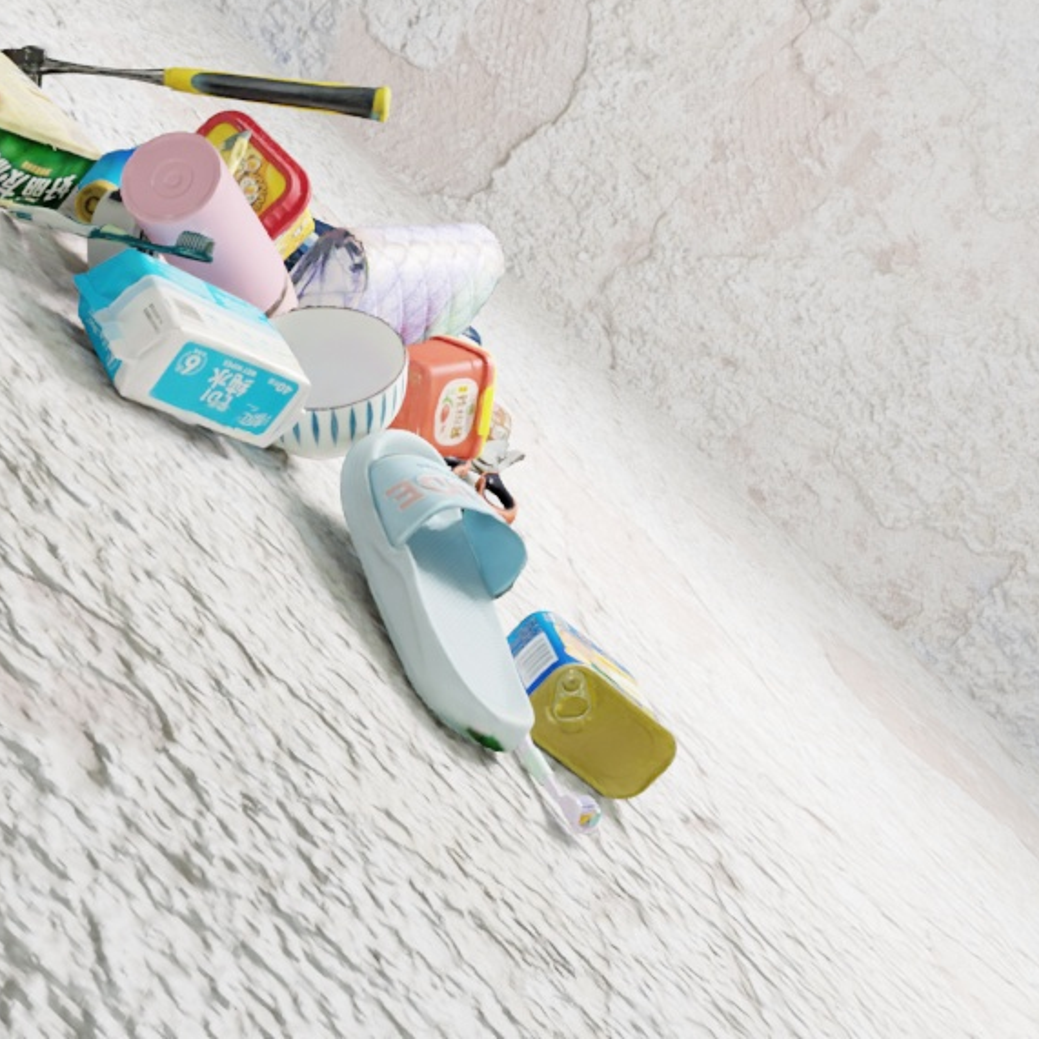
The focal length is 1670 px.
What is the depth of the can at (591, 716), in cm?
103.3
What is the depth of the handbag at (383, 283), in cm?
131.9
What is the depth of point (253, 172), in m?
1.33
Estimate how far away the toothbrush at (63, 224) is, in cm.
101.0
